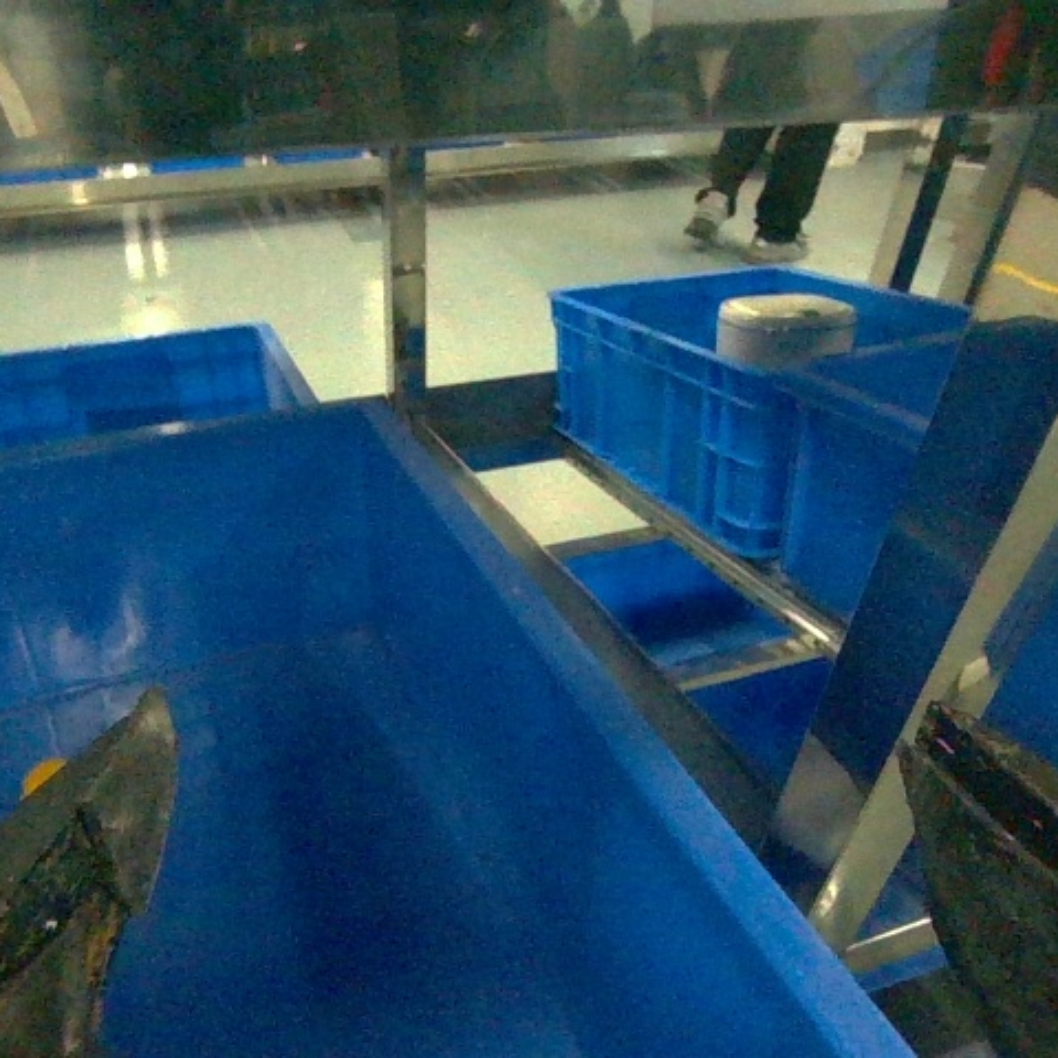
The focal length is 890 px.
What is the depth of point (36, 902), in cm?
7.4
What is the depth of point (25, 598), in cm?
55.5
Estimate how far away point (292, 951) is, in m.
0.429
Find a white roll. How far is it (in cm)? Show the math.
Position in the image: (783, 329)
Edges: (717, 331), (854, 331)
Size in pixels = 854 − 717 = 137 px
True size ≈ 13.9 cm
Depth = focal length × true size / size in pixels = 890 × 13.9 / 137 = 90.3 cm
